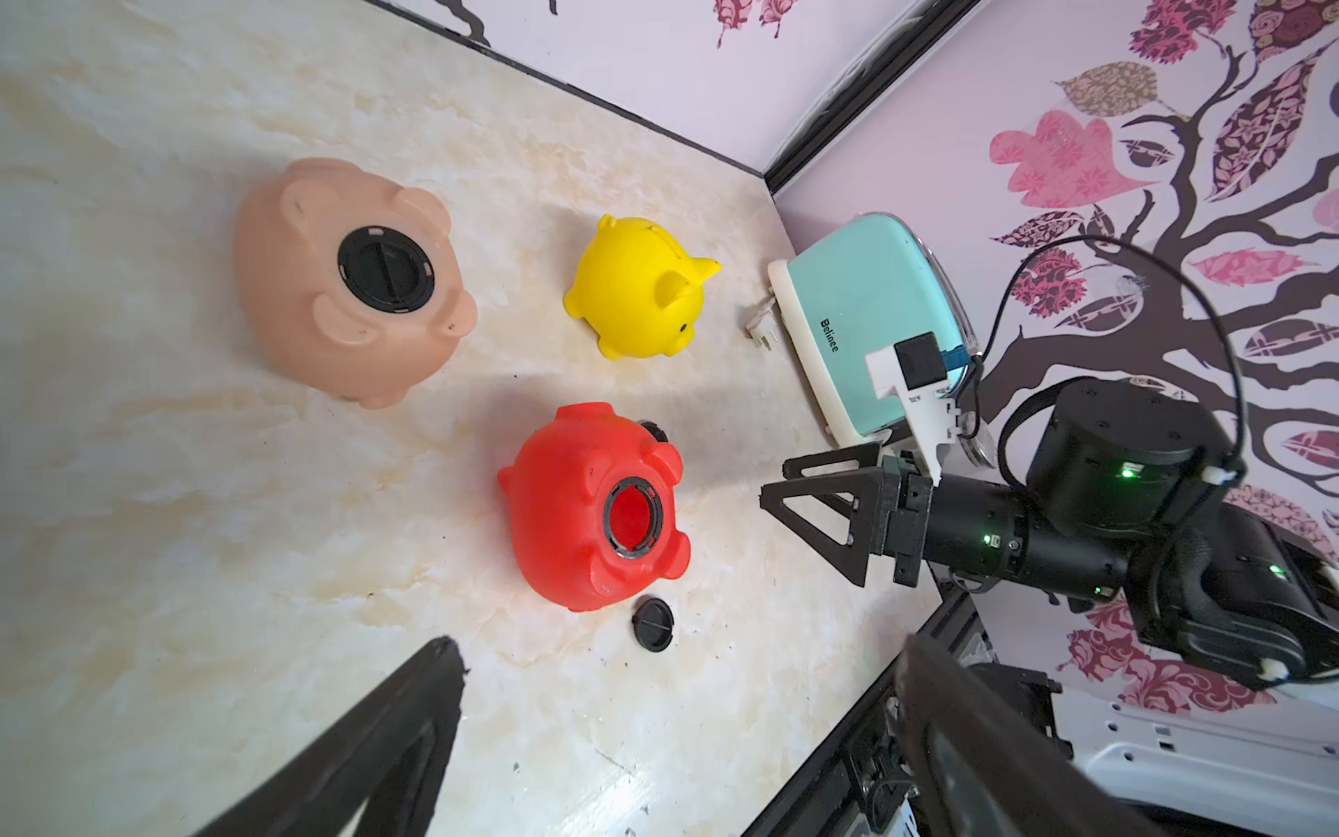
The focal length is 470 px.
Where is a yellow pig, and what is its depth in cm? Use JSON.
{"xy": [634, 294], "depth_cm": 38.3}
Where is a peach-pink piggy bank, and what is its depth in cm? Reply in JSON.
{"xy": [356, 300], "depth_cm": 22.6}
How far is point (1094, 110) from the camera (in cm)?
59.7
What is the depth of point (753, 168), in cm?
89.1
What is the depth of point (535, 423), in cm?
36.7
